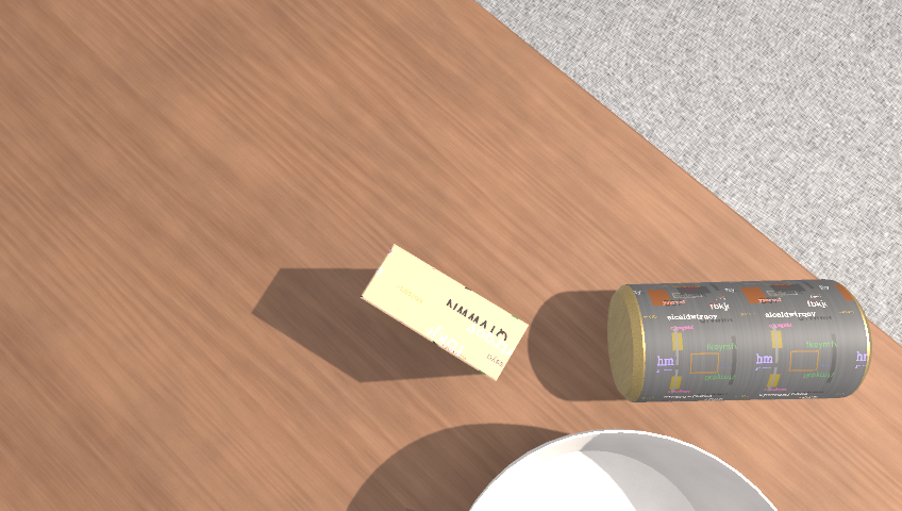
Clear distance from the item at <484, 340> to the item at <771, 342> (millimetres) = 57
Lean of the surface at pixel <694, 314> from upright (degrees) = 66
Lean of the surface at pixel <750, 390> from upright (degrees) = 36
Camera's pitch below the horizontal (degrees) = 81
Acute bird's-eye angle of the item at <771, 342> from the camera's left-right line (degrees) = 1
